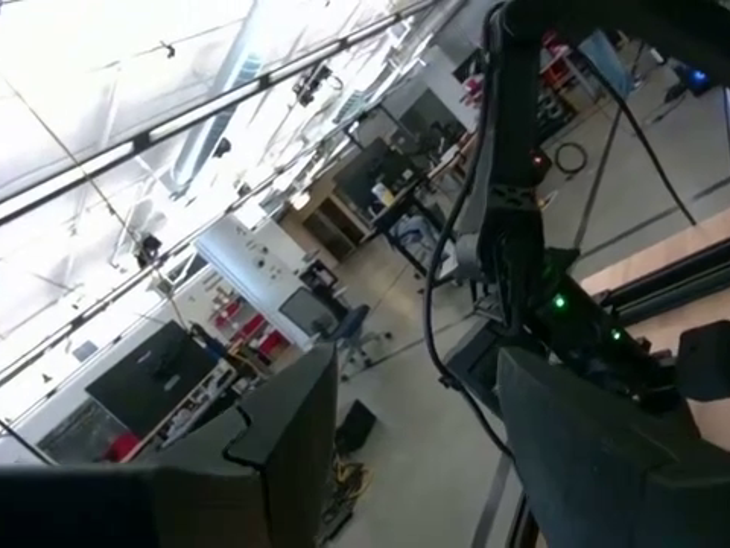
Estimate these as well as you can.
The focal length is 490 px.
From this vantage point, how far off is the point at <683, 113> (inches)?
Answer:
139.0 in
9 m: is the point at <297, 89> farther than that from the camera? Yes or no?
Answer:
no
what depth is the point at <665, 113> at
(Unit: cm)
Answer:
374.0 cm
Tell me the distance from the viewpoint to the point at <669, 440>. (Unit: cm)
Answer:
6.4 cm
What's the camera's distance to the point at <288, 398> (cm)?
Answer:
7.8 cm
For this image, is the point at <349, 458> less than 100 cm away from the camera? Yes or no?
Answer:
no
